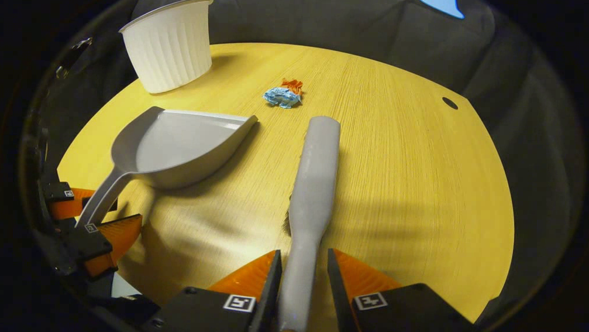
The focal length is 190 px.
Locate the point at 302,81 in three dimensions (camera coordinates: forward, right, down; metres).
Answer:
(0.309, 0.012, -0.175)

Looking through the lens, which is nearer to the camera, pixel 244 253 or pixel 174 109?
pixel 244 253

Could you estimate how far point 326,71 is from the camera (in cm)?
34.2

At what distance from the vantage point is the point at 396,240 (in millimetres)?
161

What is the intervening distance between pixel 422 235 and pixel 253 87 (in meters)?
0.35

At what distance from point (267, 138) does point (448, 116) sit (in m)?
0.39

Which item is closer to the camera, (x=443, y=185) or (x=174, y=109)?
(x=443, y=185)

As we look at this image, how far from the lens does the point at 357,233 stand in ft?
0.55

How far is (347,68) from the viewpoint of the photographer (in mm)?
362

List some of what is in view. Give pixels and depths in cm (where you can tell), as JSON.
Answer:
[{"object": "grey broom", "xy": [314, 180]}, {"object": "white ribbed bin", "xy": [168, 50]}, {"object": "round wooden table", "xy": [408, 192], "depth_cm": 19.3}, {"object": "crumpled blue scrap", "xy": [282, 98], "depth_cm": 25.9}]

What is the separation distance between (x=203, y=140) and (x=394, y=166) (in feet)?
0.84

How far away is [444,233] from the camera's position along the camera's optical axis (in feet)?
0.53

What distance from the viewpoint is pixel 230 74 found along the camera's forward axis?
328 mm

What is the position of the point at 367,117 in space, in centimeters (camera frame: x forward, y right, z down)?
(26.2, 10.9, -8.5)

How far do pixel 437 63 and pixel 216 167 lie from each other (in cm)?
66.4

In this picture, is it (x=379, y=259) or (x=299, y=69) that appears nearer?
(x=379, y=259)

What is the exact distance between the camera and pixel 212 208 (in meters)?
0.18

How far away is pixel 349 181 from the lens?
0.656 feet
